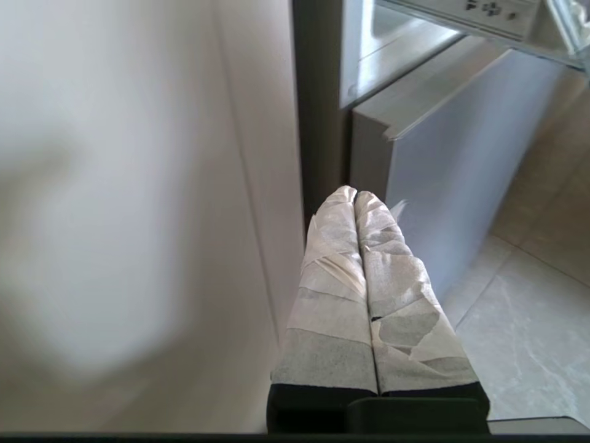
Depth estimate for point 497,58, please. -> ~45.8 cm.
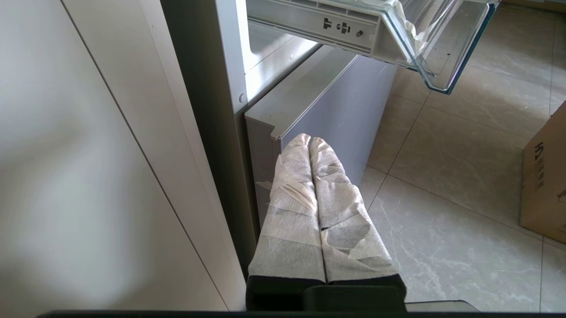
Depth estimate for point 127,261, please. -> ~31.5 cm.
